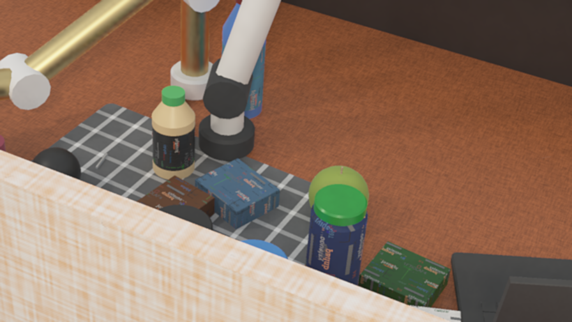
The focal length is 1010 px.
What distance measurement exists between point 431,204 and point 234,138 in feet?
0.924

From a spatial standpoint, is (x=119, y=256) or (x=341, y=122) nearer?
(x=119, y=256)

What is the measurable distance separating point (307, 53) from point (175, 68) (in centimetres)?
23.8

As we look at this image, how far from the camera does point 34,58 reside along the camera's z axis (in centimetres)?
134.7

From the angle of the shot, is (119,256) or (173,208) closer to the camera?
(119,256)

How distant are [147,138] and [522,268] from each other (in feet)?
1.791

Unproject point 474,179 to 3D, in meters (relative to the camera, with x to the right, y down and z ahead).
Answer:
(0.262, 0.025, 1.407)

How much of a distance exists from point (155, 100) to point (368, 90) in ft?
1.072

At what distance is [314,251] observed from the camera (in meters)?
1.132

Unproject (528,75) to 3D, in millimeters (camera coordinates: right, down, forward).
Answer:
(390, -138, 1633)

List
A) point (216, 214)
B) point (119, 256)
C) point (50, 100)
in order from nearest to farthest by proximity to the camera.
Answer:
1. point (119, 256)
2. point (216, 214)
3. point (50, 100)

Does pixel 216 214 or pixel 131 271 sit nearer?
pixel 131 271

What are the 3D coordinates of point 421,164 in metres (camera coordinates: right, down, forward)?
(0.191, 0.005, 1.426)

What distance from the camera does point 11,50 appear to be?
1.593 meters

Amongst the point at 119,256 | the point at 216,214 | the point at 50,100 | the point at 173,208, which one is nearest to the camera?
the point at 119,256

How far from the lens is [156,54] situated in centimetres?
161.1

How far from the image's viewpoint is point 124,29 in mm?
1667

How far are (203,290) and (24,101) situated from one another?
90.4cm

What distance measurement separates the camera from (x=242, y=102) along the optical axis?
1.345m

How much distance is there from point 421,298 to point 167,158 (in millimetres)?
389

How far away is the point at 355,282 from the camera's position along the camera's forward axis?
3.822 ft

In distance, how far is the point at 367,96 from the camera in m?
1.554

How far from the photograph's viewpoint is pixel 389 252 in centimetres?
123.6
